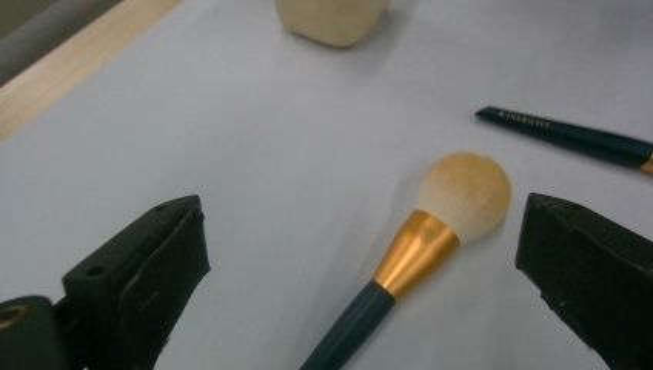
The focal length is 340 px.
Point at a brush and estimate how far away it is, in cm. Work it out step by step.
Location: (465, 191)
Edge pixels: (325, 335), (496, 164)
Size in the image = sqrt((496 - 325)^2 + (335 - 164)^2) = 242 px
True size ≈ 12.7 cm
Depth = focal length * true size / size in the image = 340 * 12.7 / 242 = 17.8 cm
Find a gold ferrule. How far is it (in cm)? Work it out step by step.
Location: (425, 242)
Edge pixels: (384, 286), (442, 222)
Size in the image = sqrt((442 - 384)^2 + (286 - 222)^2) = 86 px
True size ≈ 4.4 cm
Depth = focal length * true size / size in the image = 340 * 4.4 / 86 = 17.4 cm
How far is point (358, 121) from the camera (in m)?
0.239
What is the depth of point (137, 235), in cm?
7.0
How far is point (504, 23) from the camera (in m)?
0.285
